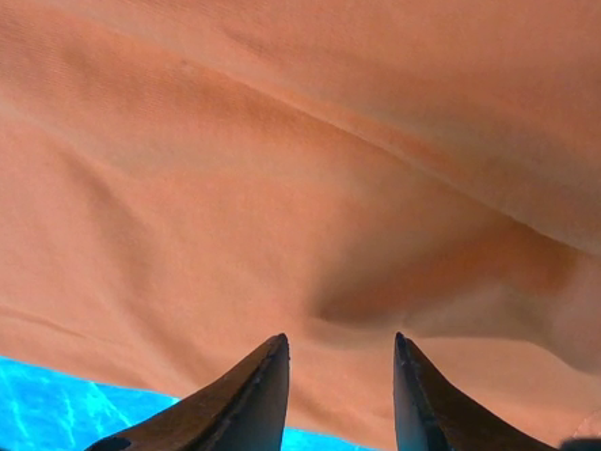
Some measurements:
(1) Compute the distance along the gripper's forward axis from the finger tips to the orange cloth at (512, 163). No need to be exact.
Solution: 8 mm
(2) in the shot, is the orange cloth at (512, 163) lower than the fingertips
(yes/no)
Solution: no
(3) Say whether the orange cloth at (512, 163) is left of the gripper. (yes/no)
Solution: no
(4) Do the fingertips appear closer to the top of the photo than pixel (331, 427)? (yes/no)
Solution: yes
